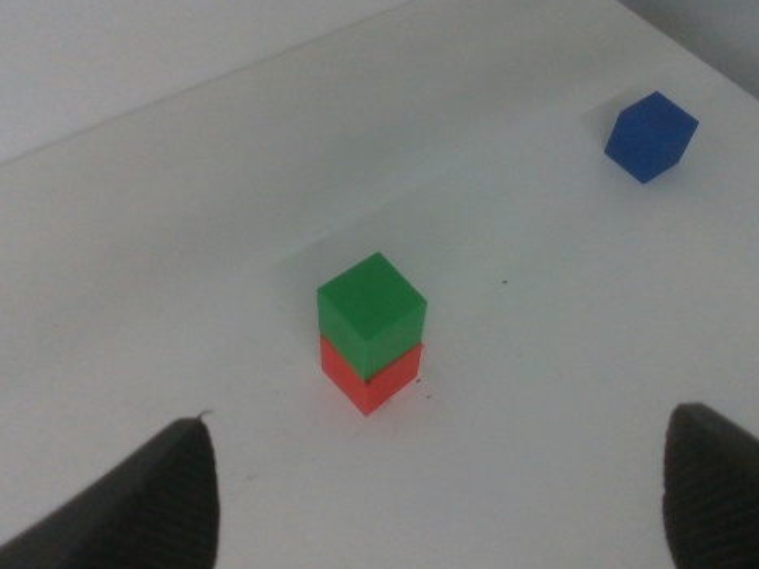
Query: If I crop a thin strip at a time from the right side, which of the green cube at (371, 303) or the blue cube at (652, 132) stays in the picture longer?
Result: the green cube
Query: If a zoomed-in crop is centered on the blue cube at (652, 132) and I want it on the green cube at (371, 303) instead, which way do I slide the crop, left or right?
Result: left
